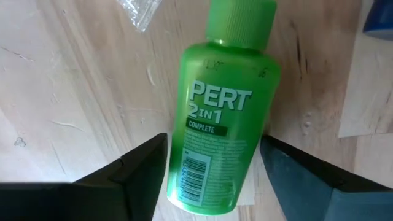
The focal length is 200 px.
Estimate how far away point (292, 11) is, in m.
0.074
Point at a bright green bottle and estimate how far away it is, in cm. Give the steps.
Location: (221, 117)
Edge pixels: (177, 100), (268, 111)
Span in the image = √((268 − 177)² + (111 − 100)²) = 92 px
Actual span ≈ 3.6 cm
Depth = focal length × actual span / span in the image = 200 × 3.6 / 92 = 7.8 cm
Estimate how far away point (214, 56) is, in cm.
6.6
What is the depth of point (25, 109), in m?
0.101
